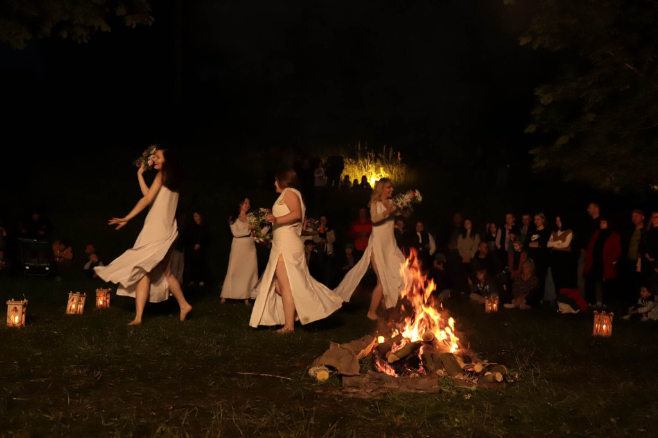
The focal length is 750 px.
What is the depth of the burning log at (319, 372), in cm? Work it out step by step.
Edge pixels: (308, 372), (330, 372)
Actual span ≈ 21.8 cm
Apparent span = 330 − 308 = 22 px
Distance from the camera = focal length × actual span ÷ apparent span = 750 × 21.8 ÷ 22 = 743.2 cm
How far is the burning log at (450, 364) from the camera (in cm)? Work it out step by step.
Edge pixels: (443, 352), (457, 376)
Actual span ≈ 26.8 cm
Apparent span = √((457 − 443)² + (376 − 352)²) = 28 px
Distance from the camera = focal length × actual span ÷ apparent span = 750 × 26.8 ÷ 28 = 717.9 cm
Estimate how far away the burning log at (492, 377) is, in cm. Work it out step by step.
Edge pixels: (478, 378), (503, 377)
Actual span ≈ 23.5 cm
Apparent span = √((503 − 478)² + (378 − 377)²) = 25 px
Distance from the camera = focal length × actual span ÷ apparent span = 750 × 23.5 ÷ 25 = 705.0 cm
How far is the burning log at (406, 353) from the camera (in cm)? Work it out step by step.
Edge pixels: (387, 361), (420, 342)
Actual span ≈ 37.8 cm
Apparent span = √((420 − 387)² + (361 − 342)²) = 38 px
Distance from the camera = focal length × actual span ÷ apparent span = 750 × 37.8 ÷ 38 = 746.1 cm
